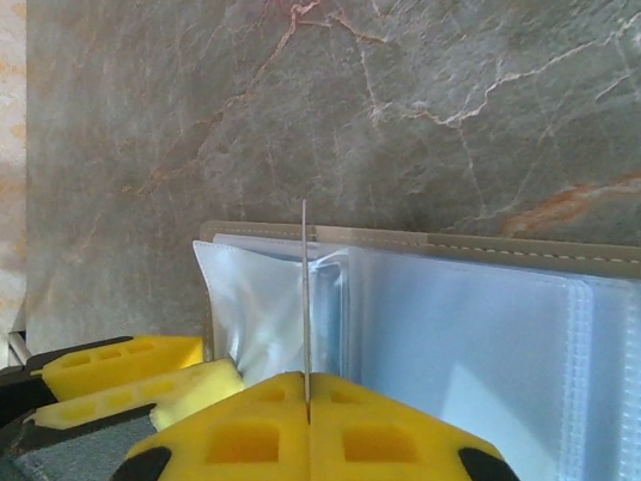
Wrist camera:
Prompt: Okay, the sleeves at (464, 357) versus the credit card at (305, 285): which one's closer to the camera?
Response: The sleeves is nearer the lens.

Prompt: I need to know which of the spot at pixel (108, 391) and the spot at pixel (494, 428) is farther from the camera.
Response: The spot at pixel (108, 391), I'd say.

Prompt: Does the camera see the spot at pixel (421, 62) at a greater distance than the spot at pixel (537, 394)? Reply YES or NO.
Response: YES

